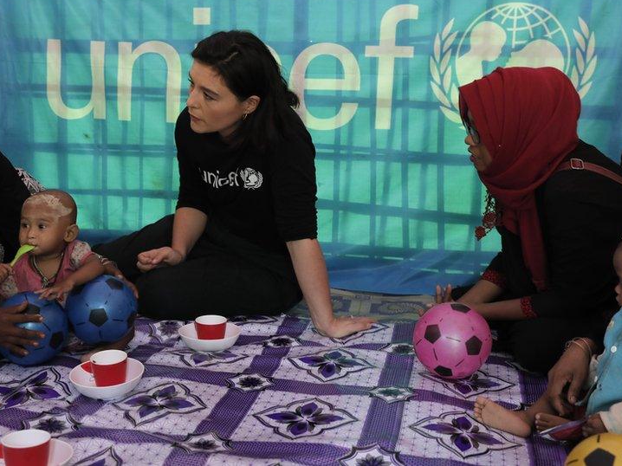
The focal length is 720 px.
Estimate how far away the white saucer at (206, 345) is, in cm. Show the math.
Opposite edges: (178, 332), (241, 331)
Physical size: about 22.9 cm
Size in pixels = sqrt((241 - 178)^2 + (332 - 331)^2) = 63 px
Distance from the camera = focal length * physical size / size in pixels = 720 * 22.9 / 63 = 261.7 cm
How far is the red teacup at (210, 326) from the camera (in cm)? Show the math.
Opposite edges: (193, 323), (227, 323)
Physical size: about 12.3 cm
Size in pixels = 227 - 193 = 34 px
Distance from the camera = focal length * physical size / size in pixels = 720 * 12.3 / 34 = 260.5 cm
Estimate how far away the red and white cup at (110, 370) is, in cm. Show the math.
Opposite edges: (88, 361), (127, 361)
Physical size: about 12.0 cm
Size in pixels = 127 - 88 = 39 px
Distance from the camera = focal length * physical size / size in pixels = 720 * 12.0 / 39 = 221.5 cm
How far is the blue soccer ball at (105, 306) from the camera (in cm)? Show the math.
Opposite edges: (65, 309), (137, 309)
Physical size: about 24.9 cm
Size in pixels = 137 - 65 = 72 px
Distance from the camera = focal length * physical size / size in pixels = 720 * 24.9 / 72 = 249.0 cm
